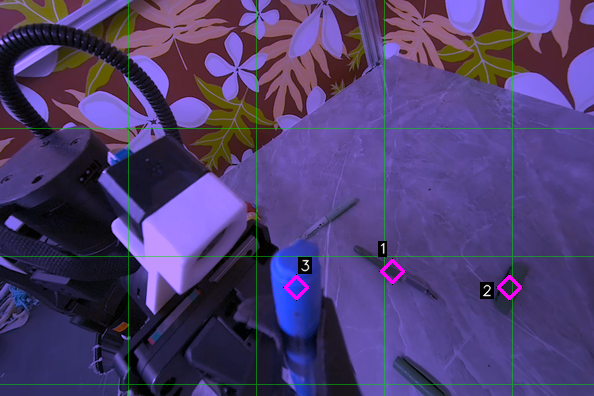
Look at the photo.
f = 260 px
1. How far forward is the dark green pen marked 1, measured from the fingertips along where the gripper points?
201 millimetres
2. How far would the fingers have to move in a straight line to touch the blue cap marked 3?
38 millimetres
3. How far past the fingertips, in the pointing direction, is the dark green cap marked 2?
146 millimetres
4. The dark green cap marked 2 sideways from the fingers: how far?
right 250 millimetres
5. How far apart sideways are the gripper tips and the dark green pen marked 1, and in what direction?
right 142 millimetres
